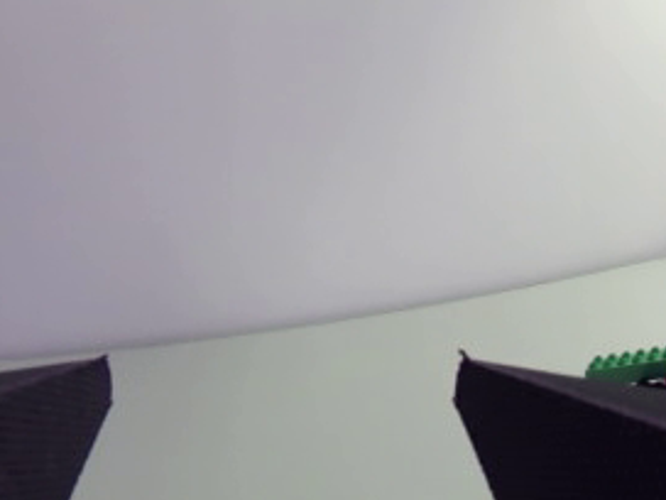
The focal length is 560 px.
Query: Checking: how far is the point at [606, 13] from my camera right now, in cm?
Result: 83.2 cm
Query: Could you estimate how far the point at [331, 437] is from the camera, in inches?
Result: 19.0 in
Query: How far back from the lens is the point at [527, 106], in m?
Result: 0.830 m
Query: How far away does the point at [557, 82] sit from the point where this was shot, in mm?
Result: 833 mm
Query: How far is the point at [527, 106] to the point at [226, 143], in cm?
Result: 47.3 cm
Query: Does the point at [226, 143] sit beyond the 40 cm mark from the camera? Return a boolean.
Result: True
